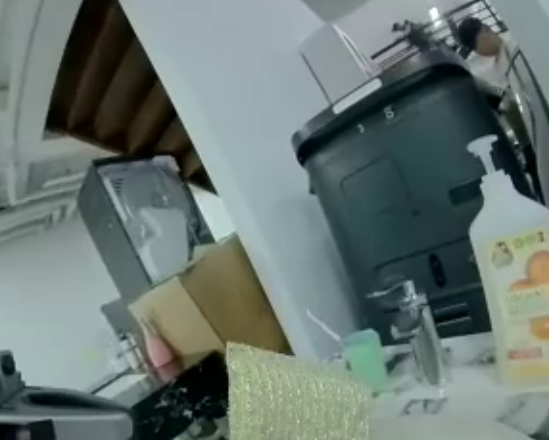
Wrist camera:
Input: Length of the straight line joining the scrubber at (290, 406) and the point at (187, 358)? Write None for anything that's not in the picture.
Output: 36.6 in.
